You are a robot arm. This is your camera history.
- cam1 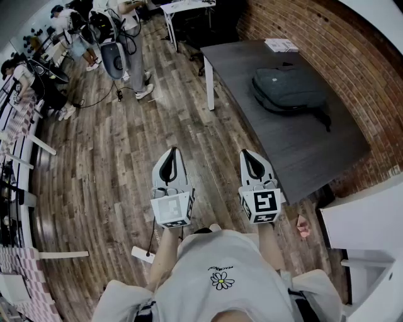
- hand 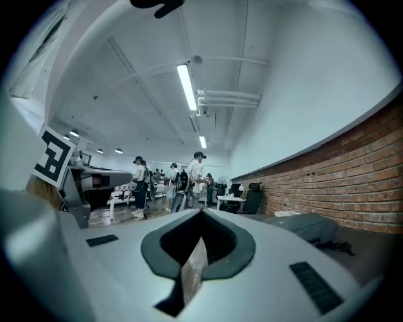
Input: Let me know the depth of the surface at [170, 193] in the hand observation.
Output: roughly 9.1 ft
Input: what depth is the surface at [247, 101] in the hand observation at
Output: roughly 5.5 ft
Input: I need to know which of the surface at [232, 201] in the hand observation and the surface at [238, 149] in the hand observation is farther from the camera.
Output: the surface at [238, 149] in the hand observation
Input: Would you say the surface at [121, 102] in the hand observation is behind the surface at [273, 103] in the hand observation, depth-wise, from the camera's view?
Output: yes
